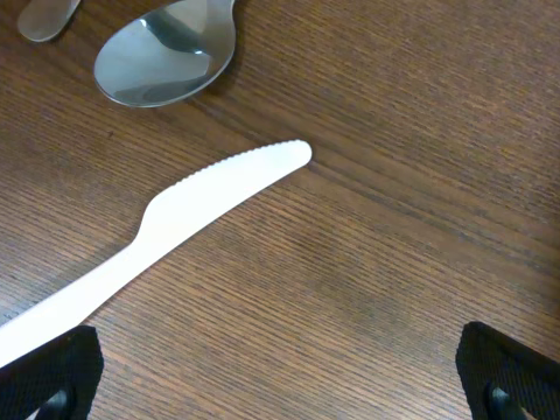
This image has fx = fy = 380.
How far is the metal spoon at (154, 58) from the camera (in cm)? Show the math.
True size ≈ 6.0 cm
Opposite edges: (96, 80), (235, 30)
Apparent size = √((235 - 96)² + (80 - 30)²) = 148 px
Distance from the camera = focal length × true size / apparent size = 380 × 6.0 / 148 = 15.4 cm
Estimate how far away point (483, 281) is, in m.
0.159
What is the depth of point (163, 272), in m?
0.161
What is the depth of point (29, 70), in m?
0.167
